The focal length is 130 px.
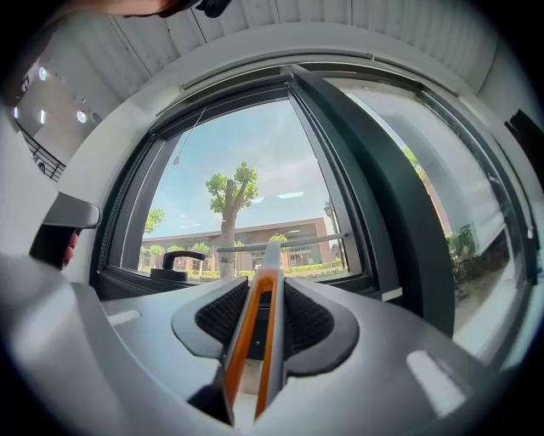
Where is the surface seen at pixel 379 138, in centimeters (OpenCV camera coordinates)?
(19.4, -13.5, 16.4)

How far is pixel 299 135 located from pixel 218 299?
1.442ft

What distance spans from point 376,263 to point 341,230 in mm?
100

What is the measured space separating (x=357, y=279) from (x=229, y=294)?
0.539 feet

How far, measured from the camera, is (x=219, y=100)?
0.458 metres

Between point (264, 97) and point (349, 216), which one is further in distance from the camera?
point (264, 97)

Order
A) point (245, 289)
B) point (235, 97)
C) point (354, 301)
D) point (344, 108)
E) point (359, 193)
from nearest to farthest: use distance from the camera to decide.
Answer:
1. point (354, 301)
2. point (245, 289)
3. point (359, 193)
4. point (344, 108)
5. point (235, 97)

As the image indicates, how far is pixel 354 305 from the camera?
1.99 inches

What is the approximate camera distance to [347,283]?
144 millimetres

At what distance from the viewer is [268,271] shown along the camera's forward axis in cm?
11.0

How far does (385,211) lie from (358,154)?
4.24 inches

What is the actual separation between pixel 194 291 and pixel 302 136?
439mm

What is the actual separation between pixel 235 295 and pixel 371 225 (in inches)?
7.11

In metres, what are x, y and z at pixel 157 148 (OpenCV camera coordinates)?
(-0.652, -0.388, 0.556)

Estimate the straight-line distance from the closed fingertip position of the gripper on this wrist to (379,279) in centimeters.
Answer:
15.1

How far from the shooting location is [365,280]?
0.138 m

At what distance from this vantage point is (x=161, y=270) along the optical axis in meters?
0.233

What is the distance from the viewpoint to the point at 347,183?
7.50 inches

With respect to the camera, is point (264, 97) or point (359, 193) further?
point (264, 97)

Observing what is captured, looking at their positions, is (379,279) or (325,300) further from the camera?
(379,279)

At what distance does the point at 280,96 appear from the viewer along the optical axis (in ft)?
1.530

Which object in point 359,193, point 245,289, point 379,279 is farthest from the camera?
point 359,193

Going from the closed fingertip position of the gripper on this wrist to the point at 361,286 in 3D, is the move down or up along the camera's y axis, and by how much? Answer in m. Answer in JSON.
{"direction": "down", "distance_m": 0.043}

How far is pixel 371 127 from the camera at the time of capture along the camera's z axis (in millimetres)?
176

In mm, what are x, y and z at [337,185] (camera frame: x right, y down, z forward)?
(124, -54, 212)

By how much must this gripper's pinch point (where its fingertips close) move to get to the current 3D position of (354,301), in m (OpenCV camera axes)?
(0.053, -0.006, -0.052)

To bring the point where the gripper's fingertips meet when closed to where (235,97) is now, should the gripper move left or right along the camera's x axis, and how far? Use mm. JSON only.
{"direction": "left", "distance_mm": 148}
